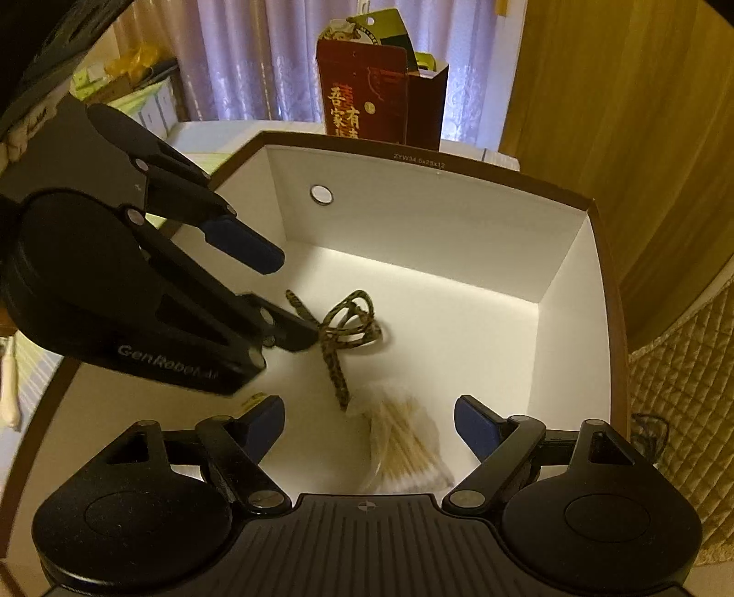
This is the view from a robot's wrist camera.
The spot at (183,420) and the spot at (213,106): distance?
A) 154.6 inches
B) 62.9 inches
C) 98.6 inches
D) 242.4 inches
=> B
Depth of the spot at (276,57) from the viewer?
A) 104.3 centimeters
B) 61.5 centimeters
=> A
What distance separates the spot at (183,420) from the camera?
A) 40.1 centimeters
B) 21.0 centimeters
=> B
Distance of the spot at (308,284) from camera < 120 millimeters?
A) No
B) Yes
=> A
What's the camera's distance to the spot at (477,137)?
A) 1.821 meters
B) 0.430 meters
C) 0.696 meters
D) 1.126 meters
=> D
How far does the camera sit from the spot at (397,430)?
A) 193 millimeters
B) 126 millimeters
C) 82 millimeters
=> A
